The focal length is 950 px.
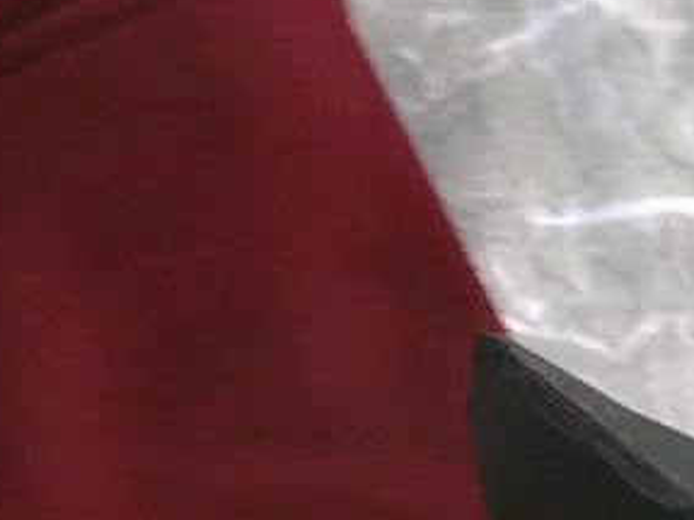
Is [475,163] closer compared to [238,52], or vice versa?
[238,52]

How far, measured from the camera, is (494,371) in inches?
5.48

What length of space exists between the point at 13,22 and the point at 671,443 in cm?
10.6

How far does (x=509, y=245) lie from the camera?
17.6cm

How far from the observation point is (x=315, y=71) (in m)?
0.152

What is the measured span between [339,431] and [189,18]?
8.3 centimetres

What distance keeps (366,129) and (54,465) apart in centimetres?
8.2

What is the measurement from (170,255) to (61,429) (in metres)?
0.039

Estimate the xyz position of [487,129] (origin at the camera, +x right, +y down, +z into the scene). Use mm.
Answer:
(23, -22, 165)

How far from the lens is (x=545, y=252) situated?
17.9 cm

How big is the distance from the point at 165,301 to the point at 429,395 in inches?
2.15

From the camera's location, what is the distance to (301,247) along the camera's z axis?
164 mm

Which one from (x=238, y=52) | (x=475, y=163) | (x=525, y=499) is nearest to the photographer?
(x=525, y=499)

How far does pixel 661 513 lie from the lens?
3.39 inches

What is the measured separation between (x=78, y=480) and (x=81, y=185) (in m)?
0.057

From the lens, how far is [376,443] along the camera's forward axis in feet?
0.607

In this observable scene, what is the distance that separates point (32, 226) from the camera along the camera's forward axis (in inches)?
5.93

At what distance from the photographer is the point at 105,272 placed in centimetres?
15.7

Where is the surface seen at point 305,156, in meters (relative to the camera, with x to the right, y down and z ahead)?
(-0.007, -0.017, 0.157)

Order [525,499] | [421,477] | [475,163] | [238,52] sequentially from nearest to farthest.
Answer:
[525,499]
[238,52]
[475,163]
[421,477]

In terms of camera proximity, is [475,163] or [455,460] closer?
[475,163]

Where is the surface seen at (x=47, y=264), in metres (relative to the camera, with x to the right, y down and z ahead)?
(-0.050, 0.001, 0.154)
